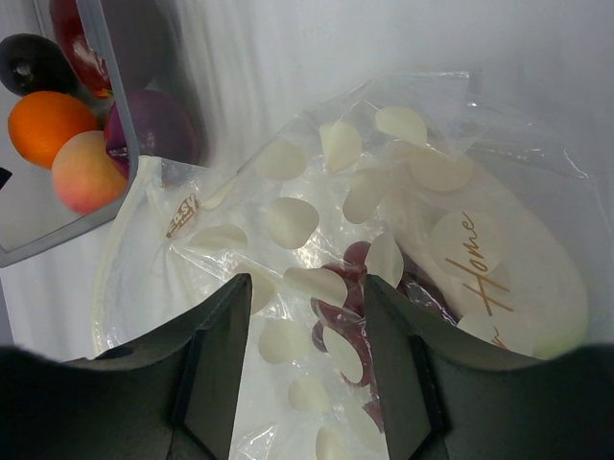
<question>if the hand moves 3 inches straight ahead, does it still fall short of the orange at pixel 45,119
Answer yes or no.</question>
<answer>Yes</answer>
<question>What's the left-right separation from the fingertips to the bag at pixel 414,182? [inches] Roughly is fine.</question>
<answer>right: 2</answer>
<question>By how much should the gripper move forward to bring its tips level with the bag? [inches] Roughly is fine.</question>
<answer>2</answer>
